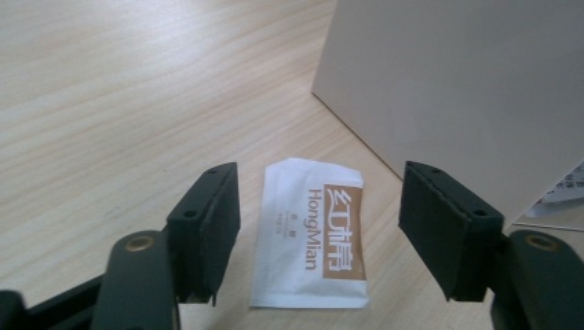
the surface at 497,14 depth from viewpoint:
9.0cm
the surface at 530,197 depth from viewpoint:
11.0cm
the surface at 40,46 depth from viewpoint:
16.2cm
